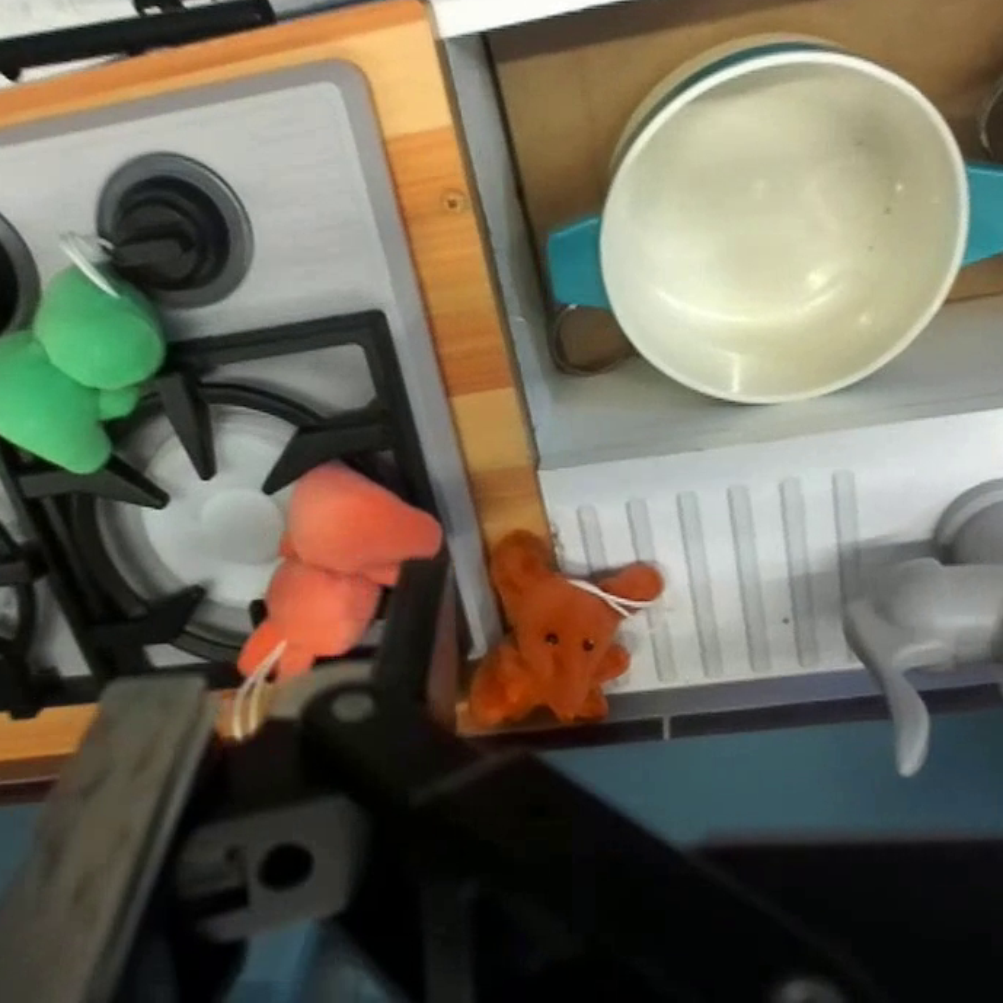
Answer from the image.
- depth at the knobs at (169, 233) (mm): 323
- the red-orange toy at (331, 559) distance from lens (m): 0.34
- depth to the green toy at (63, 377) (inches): 13
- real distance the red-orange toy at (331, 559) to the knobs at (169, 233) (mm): 110
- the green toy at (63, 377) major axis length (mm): 61
